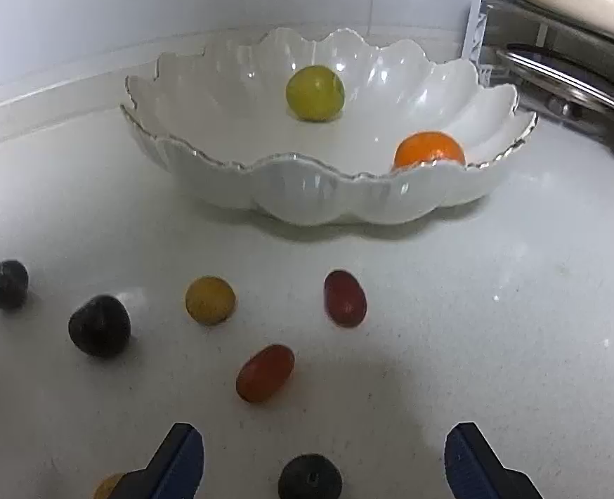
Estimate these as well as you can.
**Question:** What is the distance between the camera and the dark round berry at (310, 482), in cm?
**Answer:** About 13cm.

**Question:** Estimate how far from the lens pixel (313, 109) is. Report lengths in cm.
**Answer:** About 34cm.

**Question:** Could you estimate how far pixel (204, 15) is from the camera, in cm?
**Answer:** About 41cm.

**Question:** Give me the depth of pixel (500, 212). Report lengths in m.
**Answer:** About 0.28m.

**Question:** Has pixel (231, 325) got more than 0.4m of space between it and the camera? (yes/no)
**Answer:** No.

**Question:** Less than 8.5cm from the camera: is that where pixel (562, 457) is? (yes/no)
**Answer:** No.

